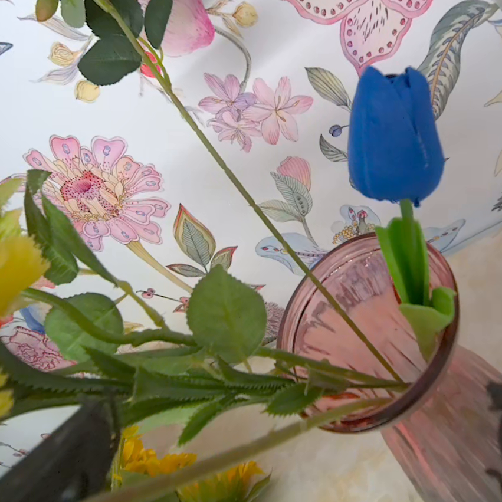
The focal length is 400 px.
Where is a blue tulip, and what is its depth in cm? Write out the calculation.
Location: (396, 160)
Edge pixels: (349, 135), (438, 137)
Apparent size = √((438 - 349)² + (137 - 135)²) = 89 px
Actual size ≈ 2.9 cm
Depth = focal length · actual size / apparent size = 400 · 2.9 / 89 = 13.0 cm
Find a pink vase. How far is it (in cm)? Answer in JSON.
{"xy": [440, 423], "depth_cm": 20.1}
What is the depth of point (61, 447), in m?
0.08
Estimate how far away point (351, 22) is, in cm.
33.6
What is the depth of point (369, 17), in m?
0.34
